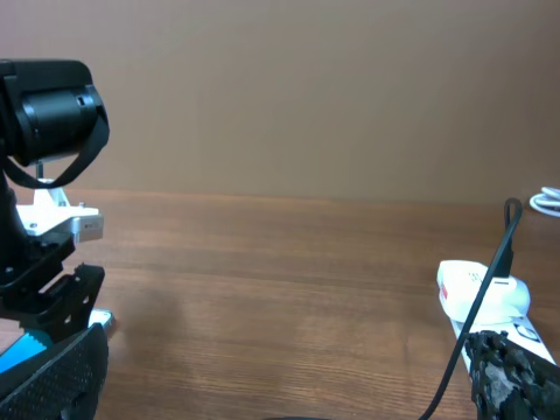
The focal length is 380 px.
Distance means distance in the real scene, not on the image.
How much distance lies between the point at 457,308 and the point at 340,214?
0.286 meters

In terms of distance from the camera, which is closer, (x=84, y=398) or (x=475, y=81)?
(x=84, y=398)

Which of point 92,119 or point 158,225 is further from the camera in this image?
point 158,225

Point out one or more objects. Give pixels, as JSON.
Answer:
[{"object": "charger cable", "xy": [505, 259]}]

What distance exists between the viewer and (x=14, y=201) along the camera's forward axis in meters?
0.264

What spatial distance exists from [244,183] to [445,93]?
0.346m

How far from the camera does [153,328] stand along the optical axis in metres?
0.366

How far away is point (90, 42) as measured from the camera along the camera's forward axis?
0.587m

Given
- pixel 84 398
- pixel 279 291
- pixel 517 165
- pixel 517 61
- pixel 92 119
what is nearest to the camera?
pixel 84 398

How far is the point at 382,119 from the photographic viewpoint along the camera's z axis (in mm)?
579

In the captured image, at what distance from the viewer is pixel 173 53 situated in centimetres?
57.7

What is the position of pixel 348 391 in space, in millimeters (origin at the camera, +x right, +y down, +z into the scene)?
(54, 143, 297)

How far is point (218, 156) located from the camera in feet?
2.098

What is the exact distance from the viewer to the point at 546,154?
1.863ft

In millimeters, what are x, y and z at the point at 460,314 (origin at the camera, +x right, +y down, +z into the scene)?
(156, 90, 322)

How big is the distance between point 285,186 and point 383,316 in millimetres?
322

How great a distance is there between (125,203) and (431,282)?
484 millimetres

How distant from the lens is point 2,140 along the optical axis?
247 millimetres
